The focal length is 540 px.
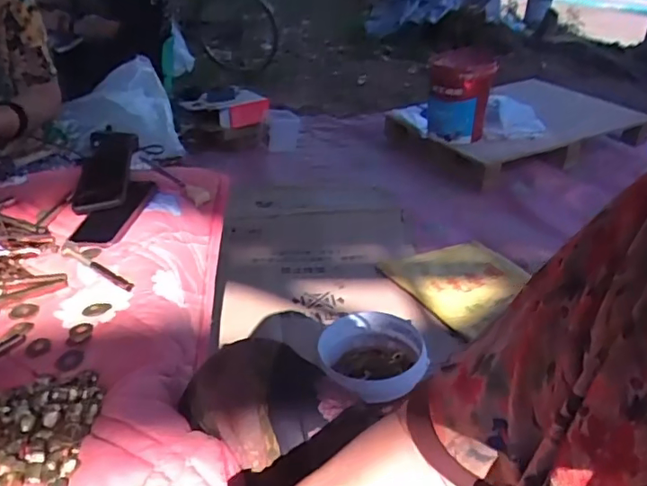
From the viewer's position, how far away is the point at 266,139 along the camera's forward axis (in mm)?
2746

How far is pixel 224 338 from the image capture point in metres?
1.350

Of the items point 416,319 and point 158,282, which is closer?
point 158,282

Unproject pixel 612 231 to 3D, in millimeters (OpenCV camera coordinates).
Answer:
(132, -5, 245)

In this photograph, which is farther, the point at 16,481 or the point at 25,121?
the point at 25,121

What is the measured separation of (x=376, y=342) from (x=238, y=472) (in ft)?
2.434

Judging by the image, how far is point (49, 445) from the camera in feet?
1.455

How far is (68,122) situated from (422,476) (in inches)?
95.04

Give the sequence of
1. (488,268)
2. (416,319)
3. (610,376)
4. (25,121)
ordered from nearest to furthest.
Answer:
(610,376) < (25,121) < (416,319) < (488,268)

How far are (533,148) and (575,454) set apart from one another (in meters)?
2.661

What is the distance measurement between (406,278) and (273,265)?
0.420 meters

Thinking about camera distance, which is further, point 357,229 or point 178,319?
point 357,229

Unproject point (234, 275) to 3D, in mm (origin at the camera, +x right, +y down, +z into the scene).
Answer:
(-268, 98, 1611)

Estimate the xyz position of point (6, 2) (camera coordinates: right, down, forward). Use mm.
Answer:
(-727, -552, 1232)

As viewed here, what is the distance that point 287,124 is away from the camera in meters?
2.909

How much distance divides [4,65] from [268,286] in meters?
0.873

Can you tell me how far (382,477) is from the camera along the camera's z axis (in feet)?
1.063

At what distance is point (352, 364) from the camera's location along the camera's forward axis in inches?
45.97

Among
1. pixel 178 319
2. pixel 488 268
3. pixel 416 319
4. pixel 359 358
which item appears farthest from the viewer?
pixel 488 268

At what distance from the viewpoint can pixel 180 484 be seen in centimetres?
41.3

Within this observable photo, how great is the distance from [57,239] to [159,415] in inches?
17.58

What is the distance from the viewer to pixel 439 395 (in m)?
0.322

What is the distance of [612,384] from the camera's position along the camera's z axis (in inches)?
8.90
